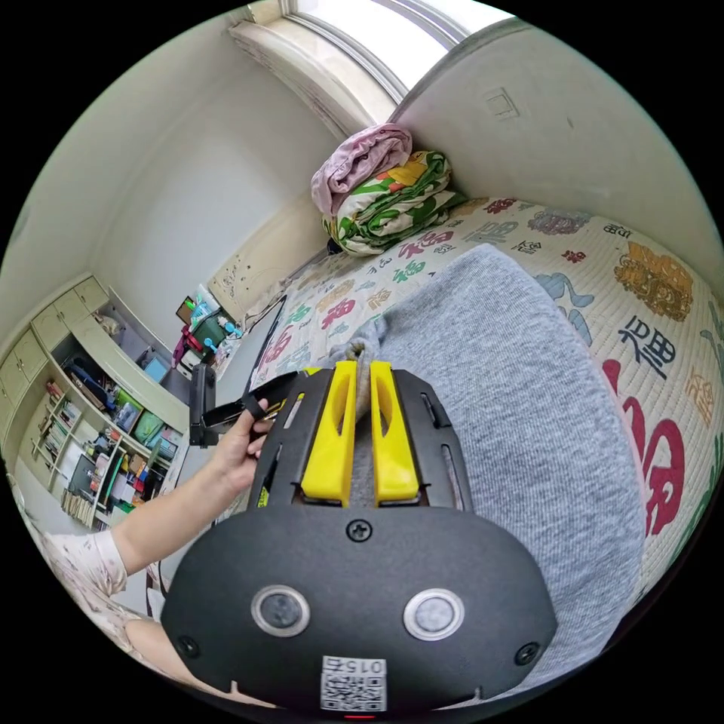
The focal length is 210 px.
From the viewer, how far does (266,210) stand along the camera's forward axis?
2.553 meters

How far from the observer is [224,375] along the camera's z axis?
6.273 feet

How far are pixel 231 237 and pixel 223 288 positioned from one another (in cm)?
86.4

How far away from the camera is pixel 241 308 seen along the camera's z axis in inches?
129.04

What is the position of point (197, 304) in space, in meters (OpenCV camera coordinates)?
(-2.781, -1.155, 2.976)

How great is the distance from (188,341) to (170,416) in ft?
5.115

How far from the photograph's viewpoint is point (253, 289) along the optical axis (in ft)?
10.366

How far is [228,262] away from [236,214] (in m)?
0.793

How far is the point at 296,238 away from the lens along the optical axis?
9.430 ft

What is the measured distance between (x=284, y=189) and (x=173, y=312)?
2945 mm

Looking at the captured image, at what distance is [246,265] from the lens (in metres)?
2.959

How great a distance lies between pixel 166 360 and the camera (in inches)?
131.09

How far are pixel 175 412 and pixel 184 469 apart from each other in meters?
3.229

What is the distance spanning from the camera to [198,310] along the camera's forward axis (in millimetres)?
2891

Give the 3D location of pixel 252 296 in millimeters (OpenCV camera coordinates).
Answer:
(-1770, -1260, 3207)

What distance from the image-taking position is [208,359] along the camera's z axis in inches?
117.39

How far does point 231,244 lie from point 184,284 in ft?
3.812

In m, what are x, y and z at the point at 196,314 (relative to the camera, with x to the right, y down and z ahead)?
(-2.697, -0.951, 2.895)
